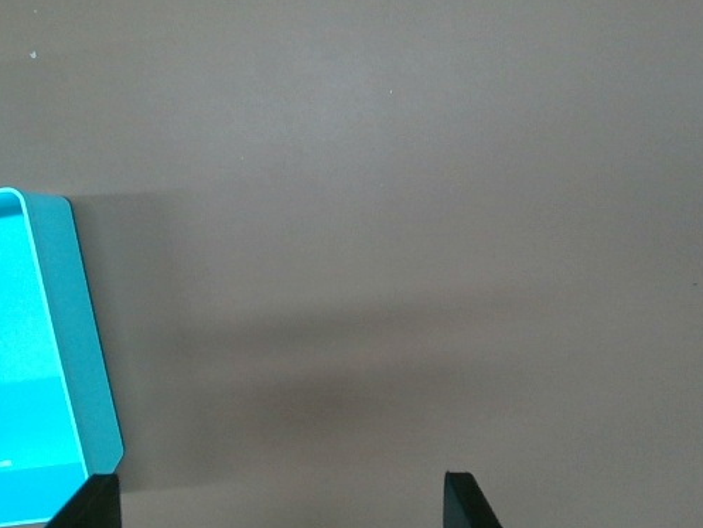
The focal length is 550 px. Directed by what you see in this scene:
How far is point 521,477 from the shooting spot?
625 mm

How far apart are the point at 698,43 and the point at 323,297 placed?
0.448 meters

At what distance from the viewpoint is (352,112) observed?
22.04 inches

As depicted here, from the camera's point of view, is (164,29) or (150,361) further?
(150,361)

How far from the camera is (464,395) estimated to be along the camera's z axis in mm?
609

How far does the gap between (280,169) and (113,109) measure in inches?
7.19

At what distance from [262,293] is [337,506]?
26.3 cm

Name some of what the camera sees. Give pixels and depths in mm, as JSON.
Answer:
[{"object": "teal bin", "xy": [75, 340], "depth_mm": 525}]

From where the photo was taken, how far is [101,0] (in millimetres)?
536

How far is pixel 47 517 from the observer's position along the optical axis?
0.517m

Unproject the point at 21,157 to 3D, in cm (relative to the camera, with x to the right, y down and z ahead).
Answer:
(-34.8, -11.2, 55.7)

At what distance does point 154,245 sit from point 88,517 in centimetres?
48.1

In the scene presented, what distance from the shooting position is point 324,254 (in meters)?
0.581

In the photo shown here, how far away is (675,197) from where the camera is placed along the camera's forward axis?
22.87 inches

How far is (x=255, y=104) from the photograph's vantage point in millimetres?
556

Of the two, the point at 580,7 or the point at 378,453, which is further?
the point at 378,453

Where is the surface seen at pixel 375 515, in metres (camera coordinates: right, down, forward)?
(0.027, 0.291, 0.629)

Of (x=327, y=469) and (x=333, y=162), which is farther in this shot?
(x=327, y=469)
